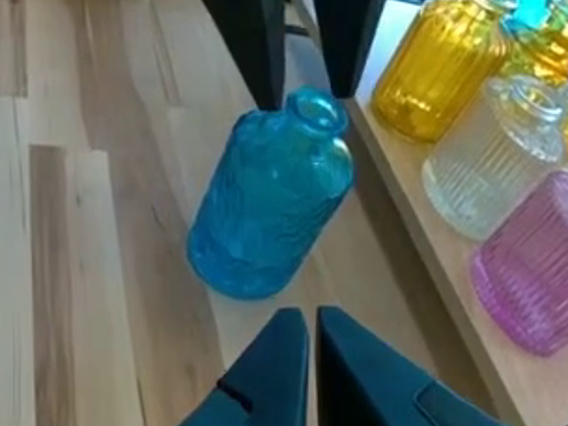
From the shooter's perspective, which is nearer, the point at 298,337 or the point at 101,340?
the point at 298,337

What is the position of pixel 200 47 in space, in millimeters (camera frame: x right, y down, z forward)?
(-65, -128, 471)

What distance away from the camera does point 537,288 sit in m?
0.300

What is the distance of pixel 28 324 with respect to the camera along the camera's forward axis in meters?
0.267

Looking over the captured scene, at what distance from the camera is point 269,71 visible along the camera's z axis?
241 millimetres

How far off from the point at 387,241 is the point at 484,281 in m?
0.084

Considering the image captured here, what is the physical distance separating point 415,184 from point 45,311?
22.5 cm

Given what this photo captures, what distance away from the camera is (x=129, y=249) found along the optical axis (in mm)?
317

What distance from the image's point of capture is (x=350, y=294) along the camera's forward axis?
0.356 metres

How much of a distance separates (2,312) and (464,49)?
288mm

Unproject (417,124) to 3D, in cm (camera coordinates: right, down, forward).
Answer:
(8.5, -5.7, 39.6)

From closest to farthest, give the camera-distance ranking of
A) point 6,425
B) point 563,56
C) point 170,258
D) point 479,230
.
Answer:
point 6,425 < point 170,258 < point 479,230 < point 563,56

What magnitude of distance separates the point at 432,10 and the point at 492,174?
10.8 centimetres

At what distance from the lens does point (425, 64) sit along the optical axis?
1.239 feet

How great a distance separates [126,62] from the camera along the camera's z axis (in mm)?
423

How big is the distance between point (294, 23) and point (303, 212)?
326 mm

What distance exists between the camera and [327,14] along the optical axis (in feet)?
0.925

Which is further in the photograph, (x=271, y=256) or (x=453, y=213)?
(x=453, y=213)

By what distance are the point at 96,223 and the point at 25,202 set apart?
1.50 inches

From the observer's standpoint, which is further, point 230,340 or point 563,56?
point 563,56

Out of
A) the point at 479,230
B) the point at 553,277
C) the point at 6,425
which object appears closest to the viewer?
the point at 6,425

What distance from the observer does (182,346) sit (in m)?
0.289

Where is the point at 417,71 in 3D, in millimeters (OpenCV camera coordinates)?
(82, -87, 382)
